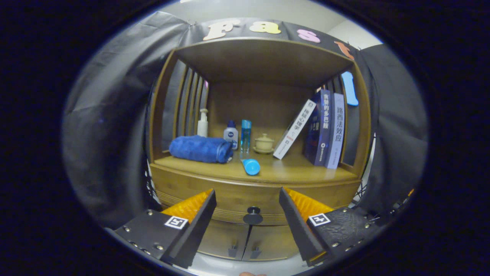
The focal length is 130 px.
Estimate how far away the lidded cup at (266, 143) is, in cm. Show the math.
Real size ≈ 7.3 cm
Edge pixels: (255, 143), (273, 143)
Size in the image = 273 − 255 = 18 px
Distance from the camera = focal length × real size ÷ size in the image = 130 × 7.3 ÷ 18 = 52.7 cm
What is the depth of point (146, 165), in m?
0.564
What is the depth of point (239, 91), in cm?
57.1
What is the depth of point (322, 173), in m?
0.279
